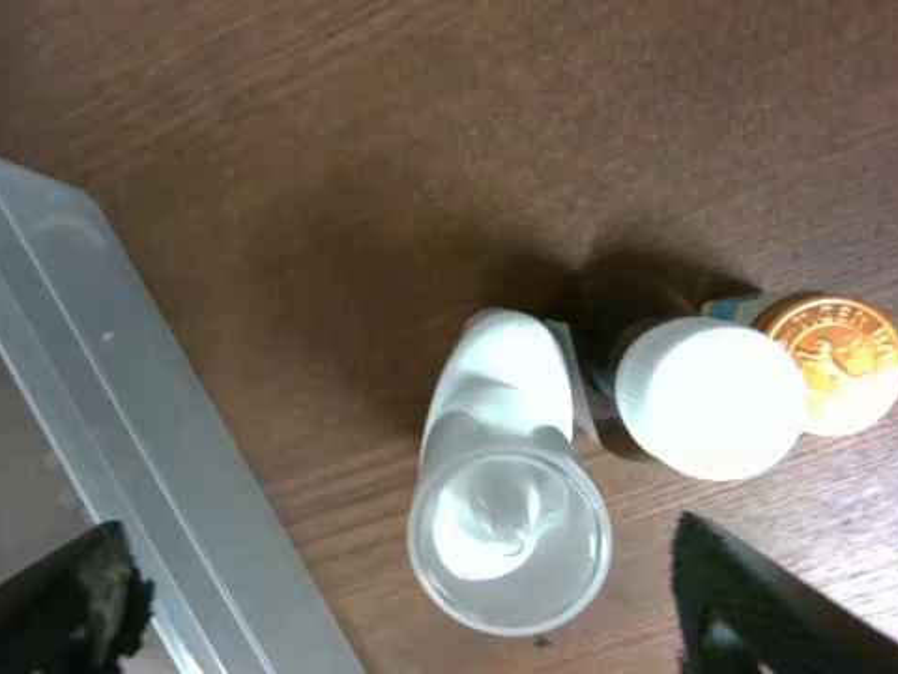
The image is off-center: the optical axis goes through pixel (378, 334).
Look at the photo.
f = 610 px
Describe the gold-lidded Tiger Balm jar's position with the gripper's fingertips as the reference point: three values x, y, z in meters, camera axes x forward, y right, z down.
0.068, 0.125, -0.034

